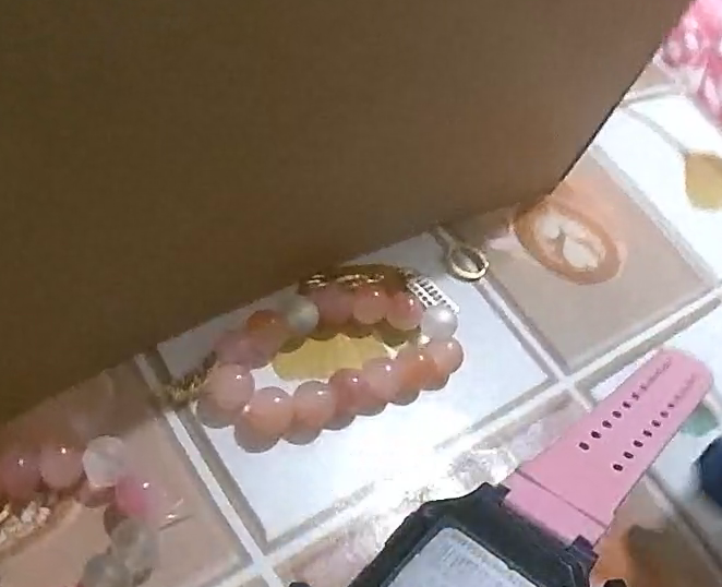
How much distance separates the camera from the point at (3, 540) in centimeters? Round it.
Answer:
11 cm
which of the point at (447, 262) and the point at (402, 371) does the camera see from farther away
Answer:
the point at (447, 262)
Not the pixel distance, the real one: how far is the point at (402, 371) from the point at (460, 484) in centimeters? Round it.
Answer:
3 cm
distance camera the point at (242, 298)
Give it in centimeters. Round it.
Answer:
16 cm
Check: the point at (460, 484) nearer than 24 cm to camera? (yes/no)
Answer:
yes
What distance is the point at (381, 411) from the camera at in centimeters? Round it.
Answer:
16 cm
